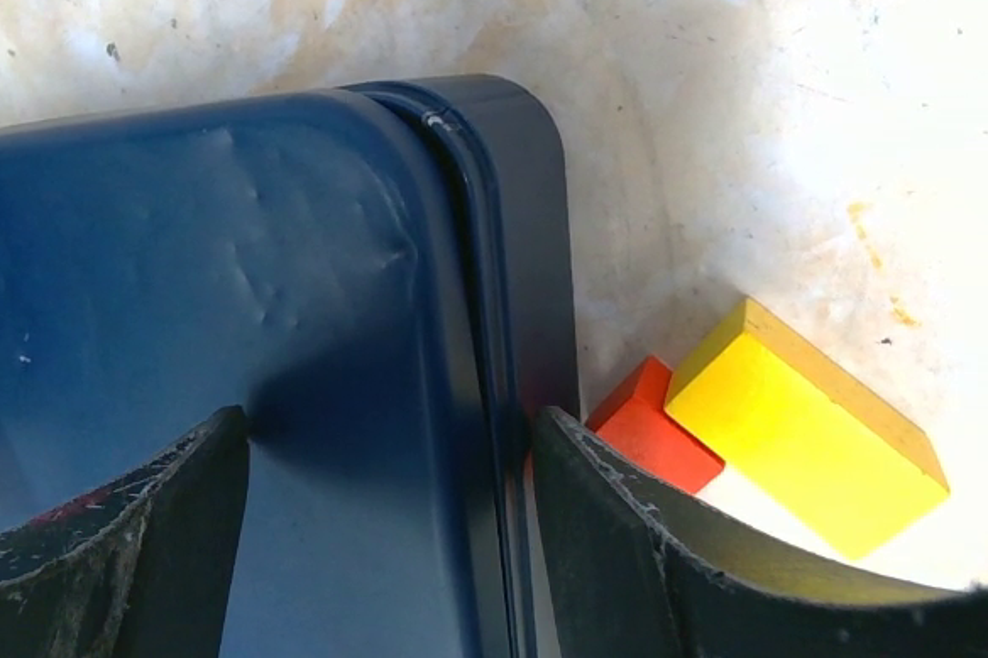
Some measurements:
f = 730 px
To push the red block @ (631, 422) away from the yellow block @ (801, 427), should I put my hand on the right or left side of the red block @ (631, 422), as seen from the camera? right
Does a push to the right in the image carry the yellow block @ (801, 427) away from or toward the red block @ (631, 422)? away from
